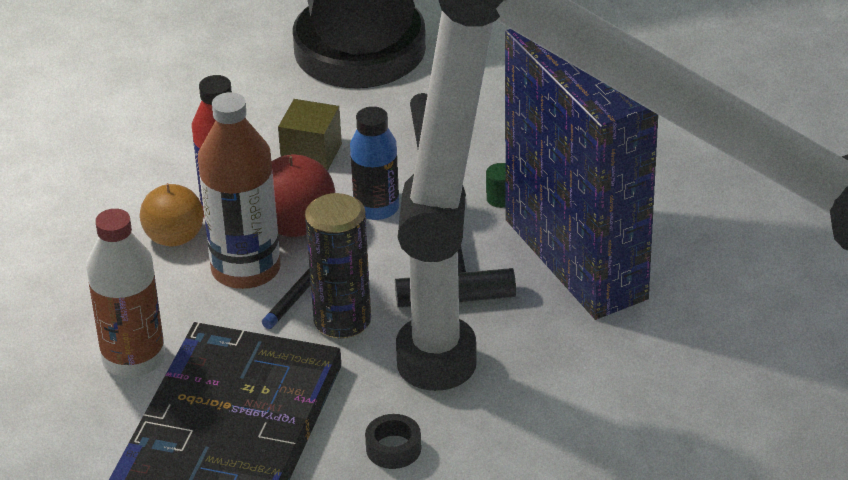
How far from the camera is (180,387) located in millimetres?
1938

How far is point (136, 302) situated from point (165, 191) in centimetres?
19.4

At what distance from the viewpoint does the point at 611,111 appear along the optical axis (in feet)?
6.21

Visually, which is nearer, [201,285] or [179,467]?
[179,467]

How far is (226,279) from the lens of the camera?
2.07 meters

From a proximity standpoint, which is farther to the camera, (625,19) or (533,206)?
(625,19)

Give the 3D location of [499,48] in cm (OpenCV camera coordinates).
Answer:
(8.1, -20.4, 235.7)

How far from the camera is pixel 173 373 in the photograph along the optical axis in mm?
1952

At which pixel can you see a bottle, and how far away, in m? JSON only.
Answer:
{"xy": [375, 164], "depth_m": 2.099}

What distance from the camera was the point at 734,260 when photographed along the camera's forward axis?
6.832 ft

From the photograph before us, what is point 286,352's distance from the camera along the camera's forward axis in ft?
6.46

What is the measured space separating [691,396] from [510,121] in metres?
0.31

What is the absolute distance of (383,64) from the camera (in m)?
2.29

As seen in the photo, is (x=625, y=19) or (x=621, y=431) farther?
(x=625, y=19)

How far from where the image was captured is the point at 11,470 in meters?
1.90

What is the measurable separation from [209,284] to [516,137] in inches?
12.59

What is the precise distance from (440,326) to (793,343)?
32.7 centimetres

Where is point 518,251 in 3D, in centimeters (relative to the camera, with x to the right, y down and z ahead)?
(9.0, 1.1, 210.1)
